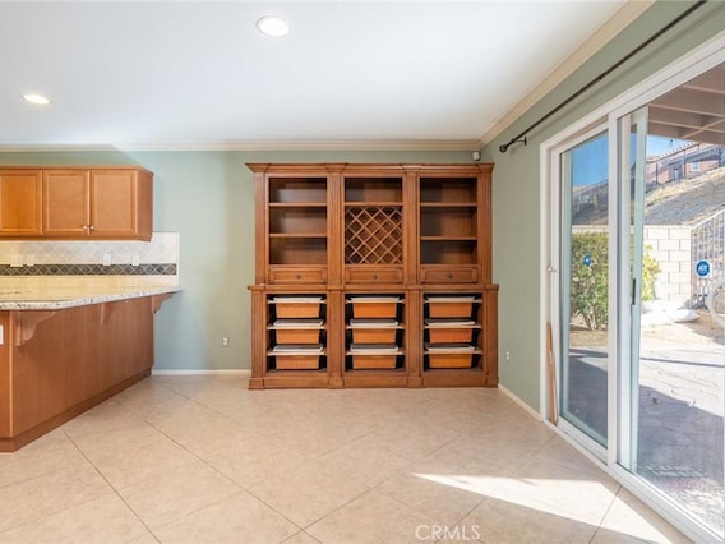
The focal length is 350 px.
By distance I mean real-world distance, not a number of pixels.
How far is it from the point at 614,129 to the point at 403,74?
1.30 meters

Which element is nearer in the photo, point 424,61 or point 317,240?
point 424,61

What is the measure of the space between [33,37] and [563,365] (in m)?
3.89

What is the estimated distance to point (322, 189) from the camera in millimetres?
3750

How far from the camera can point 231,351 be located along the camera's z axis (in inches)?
147

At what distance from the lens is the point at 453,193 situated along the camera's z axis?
3.76 m

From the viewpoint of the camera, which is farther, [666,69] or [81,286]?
[81,286]

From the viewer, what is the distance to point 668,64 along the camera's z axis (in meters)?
1.56

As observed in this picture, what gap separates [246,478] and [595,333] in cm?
224

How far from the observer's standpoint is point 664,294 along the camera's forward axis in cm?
174

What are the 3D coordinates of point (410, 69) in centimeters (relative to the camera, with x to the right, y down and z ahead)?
(31, -133, 232)

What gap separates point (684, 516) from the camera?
60.3 inches

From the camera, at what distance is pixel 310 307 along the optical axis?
336 cm

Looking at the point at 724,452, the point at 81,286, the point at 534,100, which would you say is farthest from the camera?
the point at 81,286

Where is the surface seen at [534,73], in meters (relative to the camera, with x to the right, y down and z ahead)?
(1.15, -1.33, 2.37)

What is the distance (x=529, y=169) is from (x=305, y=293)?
2196 millimetres

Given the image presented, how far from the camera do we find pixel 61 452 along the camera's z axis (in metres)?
2.15

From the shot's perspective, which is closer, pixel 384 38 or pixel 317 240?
pixel 384 38

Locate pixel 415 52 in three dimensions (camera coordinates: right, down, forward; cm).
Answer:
(32, -132, 213)

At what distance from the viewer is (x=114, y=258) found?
3.68 m

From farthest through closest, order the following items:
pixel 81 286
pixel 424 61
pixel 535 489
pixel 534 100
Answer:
pixel 81 286 → pixel 534 100 → pixel 424 61 → pixel 535 489

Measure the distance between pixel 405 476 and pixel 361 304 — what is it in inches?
66.8

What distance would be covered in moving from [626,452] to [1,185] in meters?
5.43
